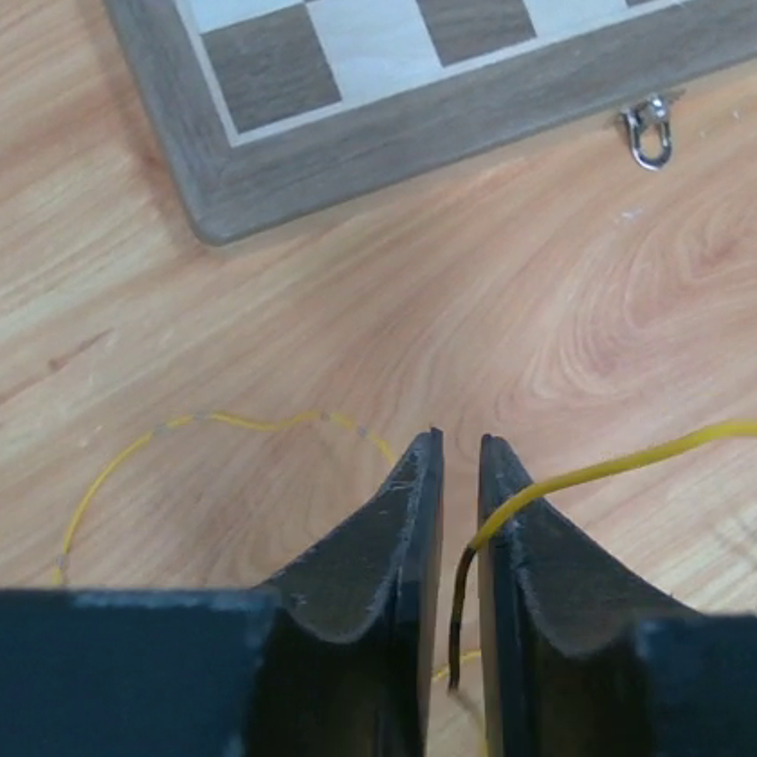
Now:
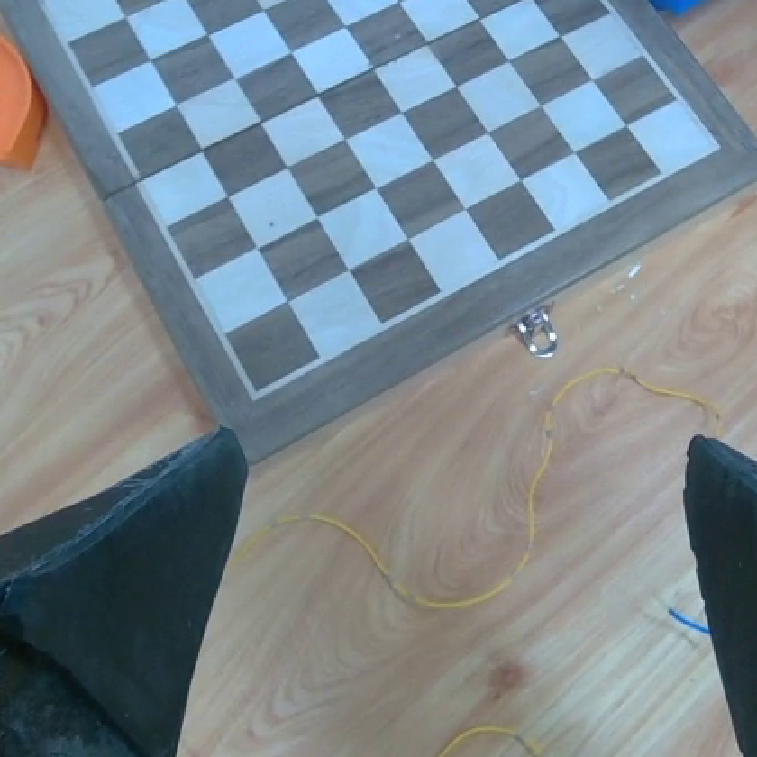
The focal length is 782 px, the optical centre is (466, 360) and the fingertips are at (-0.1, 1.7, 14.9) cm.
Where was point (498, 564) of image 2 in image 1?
[544, 438]
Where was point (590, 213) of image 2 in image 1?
out of view
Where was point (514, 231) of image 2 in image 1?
out of view
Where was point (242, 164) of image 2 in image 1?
out of view
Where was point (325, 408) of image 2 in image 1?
[338, 180]
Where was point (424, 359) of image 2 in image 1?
[491, 136]
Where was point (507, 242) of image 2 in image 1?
out of view
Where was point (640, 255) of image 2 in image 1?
out of view
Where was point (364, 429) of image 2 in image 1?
[389, 221]
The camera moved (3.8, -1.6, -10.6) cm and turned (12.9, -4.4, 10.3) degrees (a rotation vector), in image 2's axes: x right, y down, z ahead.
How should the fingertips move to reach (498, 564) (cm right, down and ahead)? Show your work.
In image 1: (544, 438)
Lens distortion: small
With the camera's turn undone = (544, 438) rotated by (-12.9, 4.4, -10.3) degrees = (640, 602)
Shift in x = 640 − 498 = 142 px
Pixels from centre = 640 − 466 = 174 px
Depth = (focal length × move right − pixels from centre × move ahead) / shift = (782 × 3.8 − 174 × (-10.6)) / 142 = (2971.6 − (-1844.4)) / 142 = 4816 / 142 = 33.9 cm
Right of the camera = (x − centre x) × depth / focal length = (498 − 466) × 33.9 / 782 = 1.4 cm
Down from the camera = (y − centre y) × depth / focal length = (564 − 360) × 33.9 / 782 = 8.8 cm
From the fingertips = (right, down, depth) − fingertips = (1.4, 8.8, 33.9) − (-0.1, 1.7, 14.9) = (1.5, 7.1, 19.0) cm
Would the fingertips close on that exact spot? no
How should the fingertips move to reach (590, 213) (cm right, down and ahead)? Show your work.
In image 1: out of view, so can't triangulate
Estimated depth ≈ 36.6 cm
Right of the camera = (x − centre x) × depth / focal length = (590 − 466) × 36.6 / 782 = 5.8 cm
Down from the camera = (y − centre y) × depth / focal length = (213 − 360) × 36.6 / 782 = -6.9 cm
From the fingertips = (right, down, depth) − fingertips = (5.8, -6.9, 36.6) − (-0.1, 1.7, 14.9) = (5.9, -8.6, 21.7) cm
Would the fingertips close on that exact spot? no
